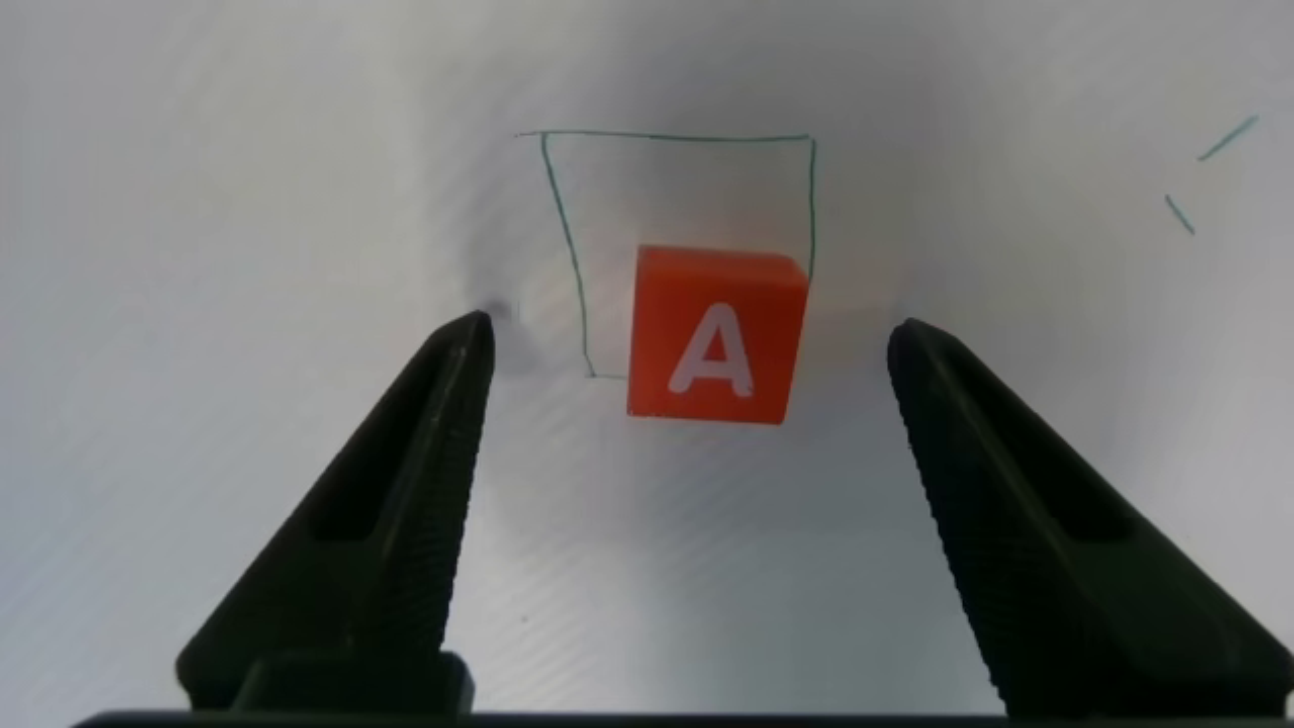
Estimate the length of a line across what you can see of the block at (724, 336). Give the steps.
Actual size ~ 2.9 cm
Opposite edges: (634, 330), (797, 341)
Size in the image = sqrt((797 - 634)**2 + (341 - 330)**2) = 163 px
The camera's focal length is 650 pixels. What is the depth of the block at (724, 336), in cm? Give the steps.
Distance from the camera = focal length * actual size / size in the image = 650 * 2.9 / 163 = 11.6 cm
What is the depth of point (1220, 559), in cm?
15.5
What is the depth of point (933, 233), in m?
0.12
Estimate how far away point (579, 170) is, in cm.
11.9
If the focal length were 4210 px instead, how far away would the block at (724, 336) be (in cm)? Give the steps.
Distance from the camera = focal length * actual size / size in the image = 4210 * 2.9 / 163 = 74.9 cm
